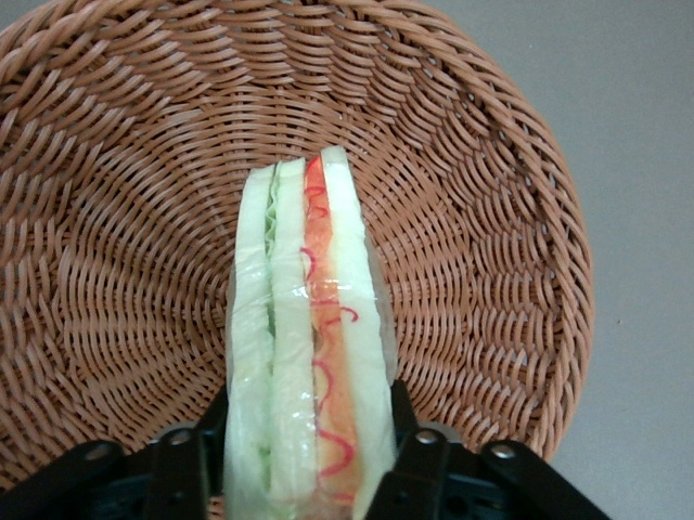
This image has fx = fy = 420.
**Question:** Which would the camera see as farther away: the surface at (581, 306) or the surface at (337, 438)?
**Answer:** the surface at (581, 306)

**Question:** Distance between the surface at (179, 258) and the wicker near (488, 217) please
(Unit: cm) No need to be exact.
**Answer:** 16 cm

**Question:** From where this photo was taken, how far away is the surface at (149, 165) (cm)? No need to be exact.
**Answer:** 21 cm

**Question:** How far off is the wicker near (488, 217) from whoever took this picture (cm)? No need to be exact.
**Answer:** 21 cm

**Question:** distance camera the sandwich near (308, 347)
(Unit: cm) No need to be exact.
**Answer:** 14 cm

